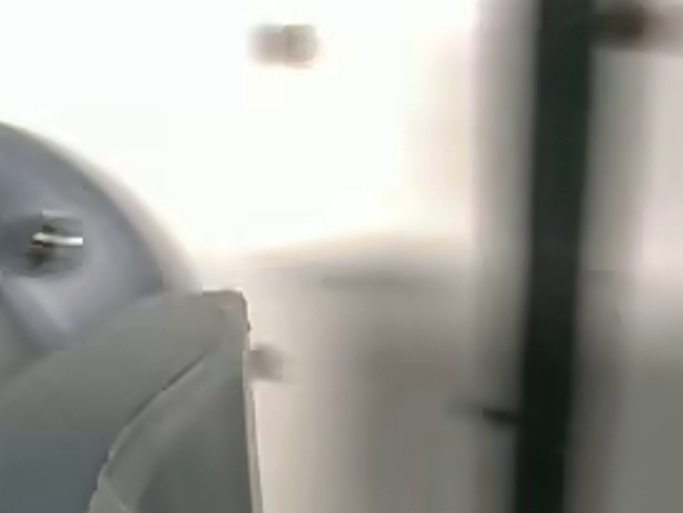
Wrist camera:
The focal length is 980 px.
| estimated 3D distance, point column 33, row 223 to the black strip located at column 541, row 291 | 10.0 cm |
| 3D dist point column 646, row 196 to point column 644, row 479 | 5.9 cm |
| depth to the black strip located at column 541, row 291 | 19.3 cm |
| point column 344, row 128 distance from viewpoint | 19.0 cm |
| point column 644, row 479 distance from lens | 20.2 cm |
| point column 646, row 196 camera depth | 18.3 cm |
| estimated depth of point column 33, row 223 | 19.2 cm |
